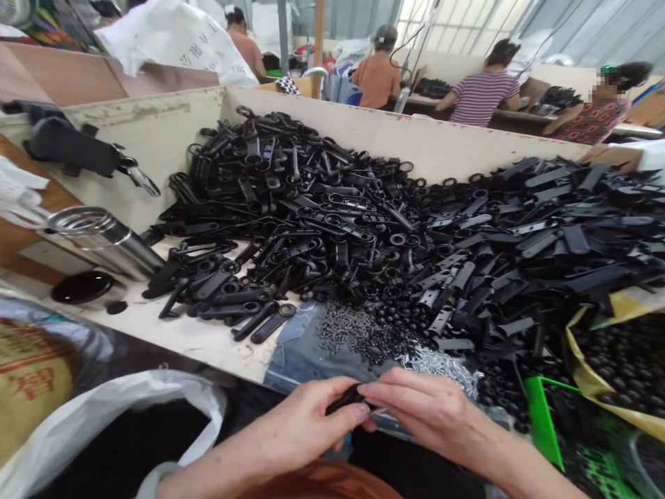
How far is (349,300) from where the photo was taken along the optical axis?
0.389 metres

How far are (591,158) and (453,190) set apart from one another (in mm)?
219

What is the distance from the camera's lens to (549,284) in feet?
1.199

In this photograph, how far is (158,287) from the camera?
371mm

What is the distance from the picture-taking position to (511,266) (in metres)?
0.406

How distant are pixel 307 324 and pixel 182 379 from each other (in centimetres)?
22.8

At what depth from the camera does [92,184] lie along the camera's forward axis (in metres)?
0.328

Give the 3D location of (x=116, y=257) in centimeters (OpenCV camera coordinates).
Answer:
(-34.0, 1.7, 32.7)

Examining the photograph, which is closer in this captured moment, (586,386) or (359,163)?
(586,386)

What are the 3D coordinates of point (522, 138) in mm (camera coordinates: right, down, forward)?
(350, -271, 419)

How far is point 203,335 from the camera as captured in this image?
1.119 ft

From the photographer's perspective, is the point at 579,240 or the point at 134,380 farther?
the point at 579,240

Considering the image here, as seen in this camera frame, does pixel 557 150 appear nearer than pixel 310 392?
No

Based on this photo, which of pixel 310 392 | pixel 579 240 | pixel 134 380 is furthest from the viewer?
pixel 579 240

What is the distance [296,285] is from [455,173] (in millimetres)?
478

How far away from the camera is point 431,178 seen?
0.525 metres

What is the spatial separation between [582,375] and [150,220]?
2.696 feet

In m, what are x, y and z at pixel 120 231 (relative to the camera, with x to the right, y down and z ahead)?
(-0.307, -0.035, 0.301)

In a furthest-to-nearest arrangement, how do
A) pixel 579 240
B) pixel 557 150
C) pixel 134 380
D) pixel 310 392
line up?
pixel 557 150, pixel 579 240, pixel 134 380, pixel 310 392

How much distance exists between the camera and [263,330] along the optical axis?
355mm

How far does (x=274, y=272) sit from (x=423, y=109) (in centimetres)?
335.5

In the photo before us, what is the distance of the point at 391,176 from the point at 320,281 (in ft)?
1.158

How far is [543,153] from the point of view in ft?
1.382
